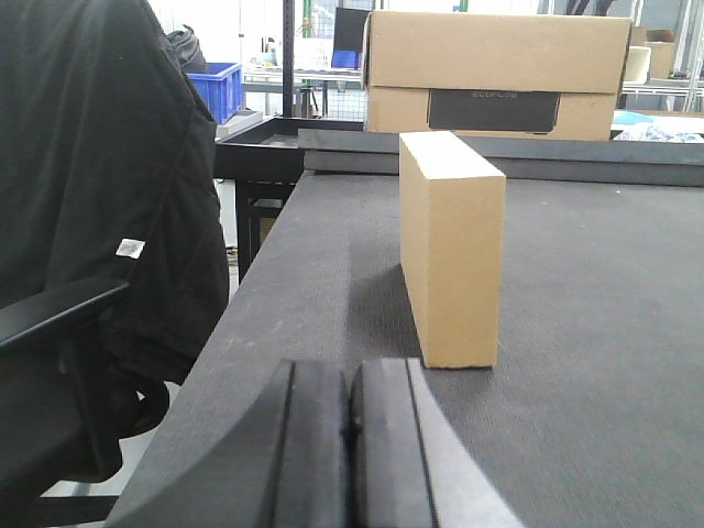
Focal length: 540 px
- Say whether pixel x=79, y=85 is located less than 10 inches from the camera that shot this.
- nope
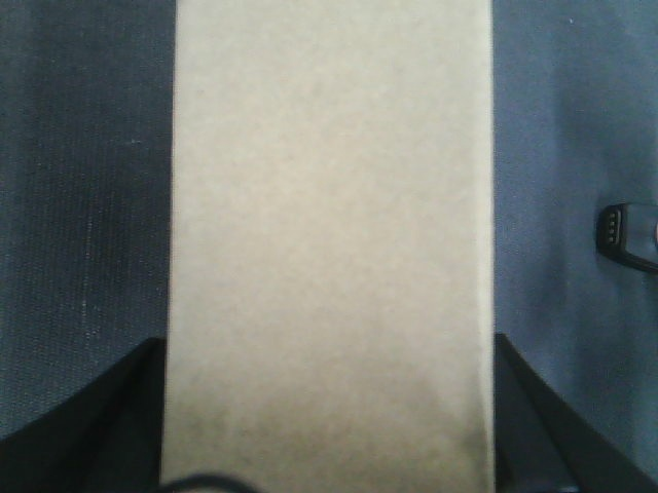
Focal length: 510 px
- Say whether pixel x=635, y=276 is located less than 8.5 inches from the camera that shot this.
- nope
